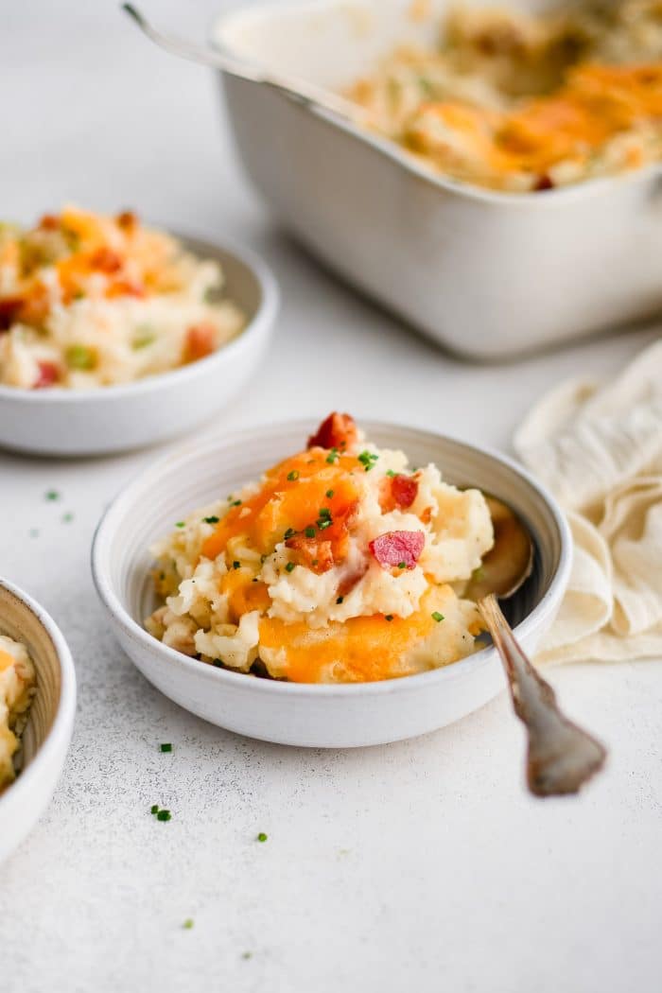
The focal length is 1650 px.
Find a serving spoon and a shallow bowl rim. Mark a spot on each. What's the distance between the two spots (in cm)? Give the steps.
Serving spoon: at (525, 684), depth ≈ 52.3 cm
Shallow bowl rim: at (324, 688), depth ≈ 52.4 cm
Gap across the image ≈ 6.4 cm
Depth gap = 52.4 − 52.3 = 0.1 cm
Straight-line distance = √(gap across the image² + depth gap²) = √(6.4² + 0.1²) = 6.4 cm
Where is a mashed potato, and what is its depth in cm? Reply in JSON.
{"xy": [327, 569], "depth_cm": 54.9}
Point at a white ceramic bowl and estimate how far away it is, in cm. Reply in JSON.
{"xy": [315, 700], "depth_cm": 52.3}
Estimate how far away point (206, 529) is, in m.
0.59
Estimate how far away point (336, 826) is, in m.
0.54
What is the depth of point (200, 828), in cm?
54.3
